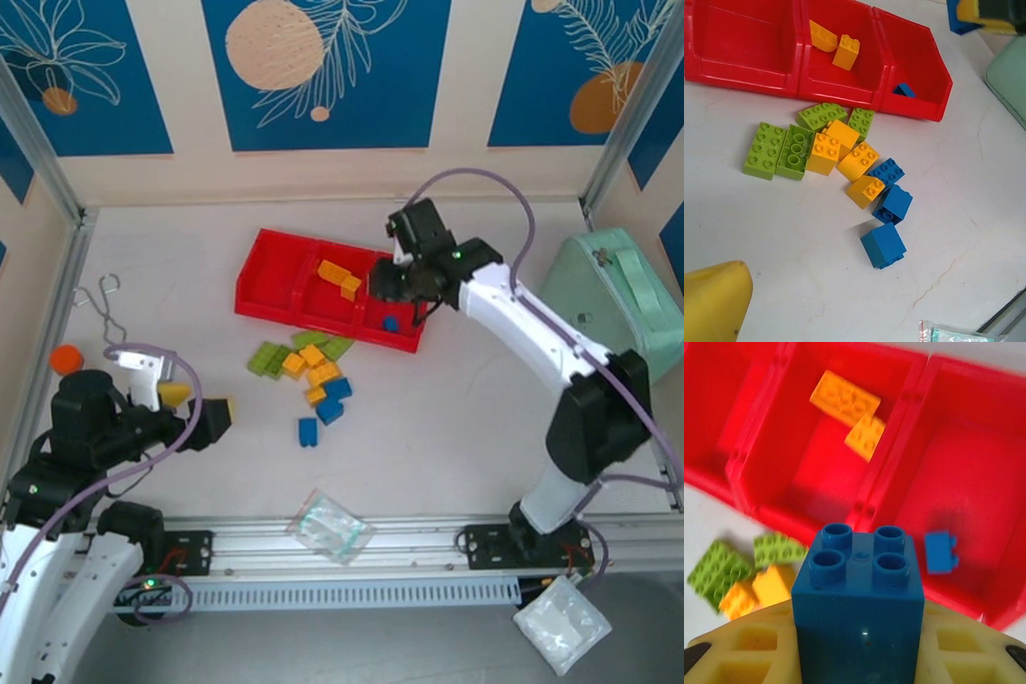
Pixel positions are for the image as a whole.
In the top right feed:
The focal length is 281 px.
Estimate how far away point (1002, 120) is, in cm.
63.3
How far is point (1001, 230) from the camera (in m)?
0.46
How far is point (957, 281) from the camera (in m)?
0.37
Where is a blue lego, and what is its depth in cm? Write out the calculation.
Pixel: (883, 245)
Edges: (874, 228), (892, 263)
Apparent size = sqrt((892 - 874)^2 + (263 - 228)^2) = 39 px
Actual size ≈ 4.4 cm
Distance = focal length * actual size / apparent size = 281 * 4.4 / 39 = 31.7 cm
